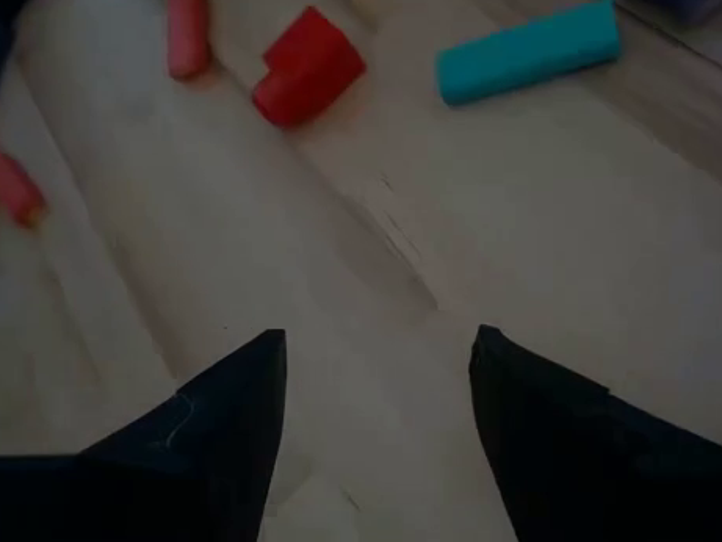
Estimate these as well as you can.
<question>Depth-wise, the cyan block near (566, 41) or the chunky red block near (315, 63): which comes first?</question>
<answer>When the cyan block near (566, 41) and the chunky red block near (315, 63) are compared by distance to the camera, the closer is the cyan block.</answer>
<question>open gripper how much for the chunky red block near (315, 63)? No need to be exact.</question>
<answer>The breadth of the chunky red block near (315, 63) is about 6 cm.</answer>
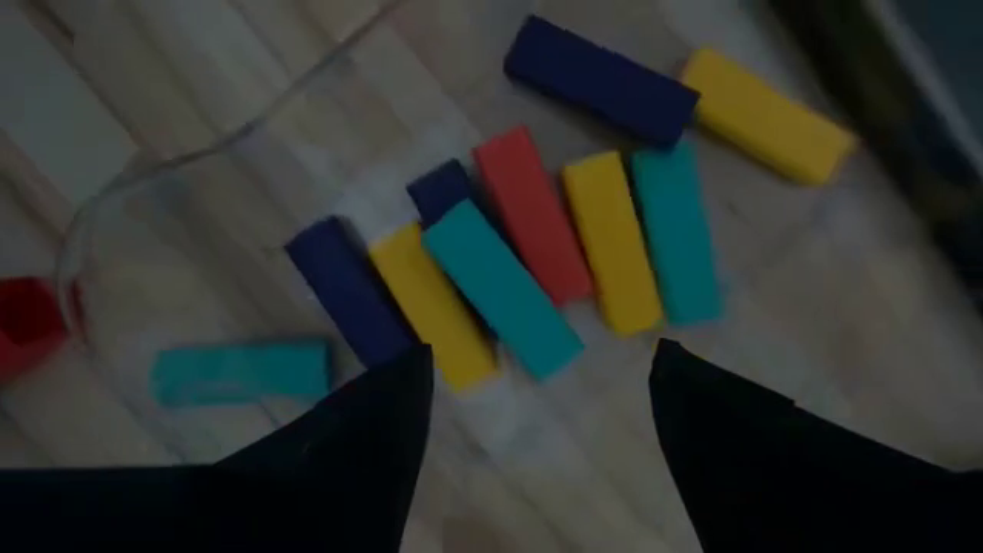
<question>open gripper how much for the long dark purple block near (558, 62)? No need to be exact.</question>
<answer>The breadth of the long dark purple block near (558, 62) is about 2 cm.</answer>
